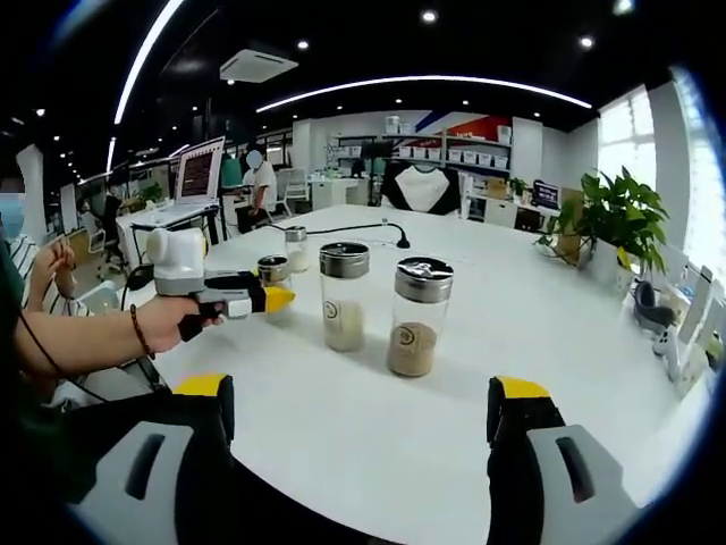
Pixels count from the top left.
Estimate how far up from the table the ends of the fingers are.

102 millimeters

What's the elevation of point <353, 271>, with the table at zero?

106 millimeters

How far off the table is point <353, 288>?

87 millimeters

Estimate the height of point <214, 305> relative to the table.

69 millimeters

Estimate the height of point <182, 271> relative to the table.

119 millimeters

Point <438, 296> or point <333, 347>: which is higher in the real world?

Point <438, 296>

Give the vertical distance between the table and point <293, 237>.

75 millimeters

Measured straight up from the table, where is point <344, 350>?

0 millimeters

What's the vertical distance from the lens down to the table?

206 millimeters

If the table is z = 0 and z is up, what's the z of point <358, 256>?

119 millimeters

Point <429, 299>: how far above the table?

103 millimeters

